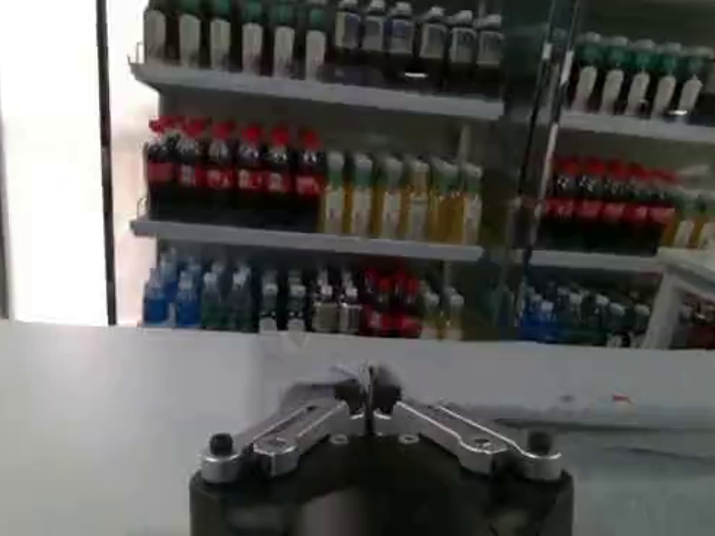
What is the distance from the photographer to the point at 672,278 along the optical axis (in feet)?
3.884

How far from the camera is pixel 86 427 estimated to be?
0.302m

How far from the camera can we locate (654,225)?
136.6 centimetres

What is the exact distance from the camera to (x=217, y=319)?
48.80 inches

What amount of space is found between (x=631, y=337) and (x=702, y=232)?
0.352 metres

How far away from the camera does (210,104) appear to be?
1.418 m

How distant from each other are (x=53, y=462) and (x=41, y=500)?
30 mm

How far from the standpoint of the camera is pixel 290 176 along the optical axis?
1.191 meters

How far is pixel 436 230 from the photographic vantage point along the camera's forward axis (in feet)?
4.213

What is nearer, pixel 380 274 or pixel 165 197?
pixel 165 197

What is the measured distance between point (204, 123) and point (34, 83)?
83.2 cm

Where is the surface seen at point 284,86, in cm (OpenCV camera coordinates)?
(-17.3, -42.7, 112.8)

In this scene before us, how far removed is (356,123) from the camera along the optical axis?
1507 mm

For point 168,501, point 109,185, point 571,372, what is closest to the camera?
point 168,501

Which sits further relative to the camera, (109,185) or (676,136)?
(676,136)

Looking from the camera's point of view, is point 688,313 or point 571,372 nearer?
point 571,372

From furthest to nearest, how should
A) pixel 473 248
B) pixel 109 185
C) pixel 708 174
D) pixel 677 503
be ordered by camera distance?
pixel 708 174 → pixel 473 248 → pixel 109 185 → pixel 677 503

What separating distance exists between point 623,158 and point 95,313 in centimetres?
201.6

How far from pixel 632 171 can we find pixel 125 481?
5.051ft

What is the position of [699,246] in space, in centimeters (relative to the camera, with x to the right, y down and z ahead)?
(96.6, -5.9, 139.3)

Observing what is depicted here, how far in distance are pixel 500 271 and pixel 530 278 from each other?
356mm

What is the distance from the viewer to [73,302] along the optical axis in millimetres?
1814

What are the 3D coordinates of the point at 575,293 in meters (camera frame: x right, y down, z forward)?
(0.636, 0.075, 1.429)
